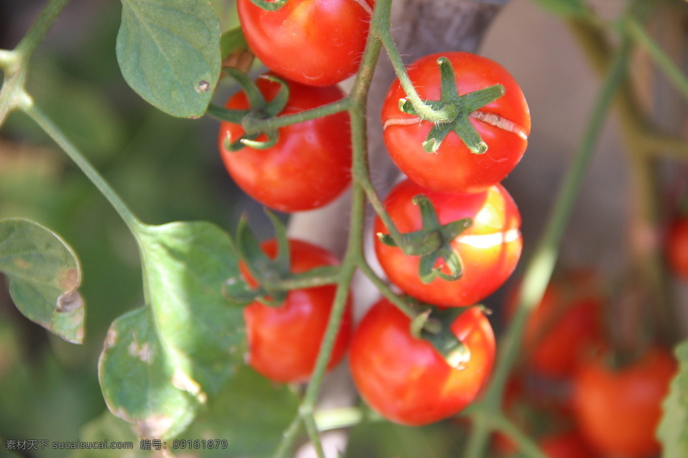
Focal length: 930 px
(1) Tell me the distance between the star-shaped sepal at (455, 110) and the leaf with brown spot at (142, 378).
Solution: 8.8 cm
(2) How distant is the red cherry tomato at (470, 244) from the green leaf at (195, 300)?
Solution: 6.2 cm
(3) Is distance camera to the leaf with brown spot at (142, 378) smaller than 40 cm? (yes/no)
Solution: yes
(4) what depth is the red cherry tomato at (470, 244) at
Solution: 18.6 cm
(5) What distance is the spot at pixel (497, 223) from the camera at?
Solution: 18.7 cm
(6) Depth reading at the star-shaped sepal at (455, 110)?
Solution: 16.6 cm
